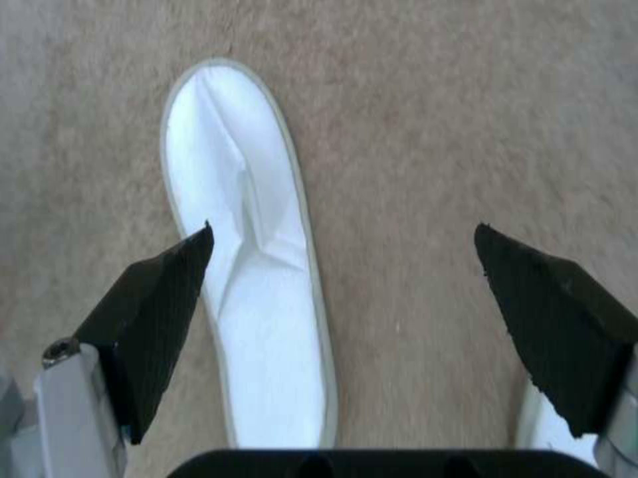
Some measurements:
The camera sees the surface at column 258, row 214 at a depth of 9.5 in.
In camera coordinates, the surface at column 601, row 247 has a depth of 9.2 in.
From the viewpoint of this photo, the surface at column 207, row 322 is 10.5 in away.
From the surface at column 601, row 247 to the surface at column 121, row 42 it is 17.8 in.
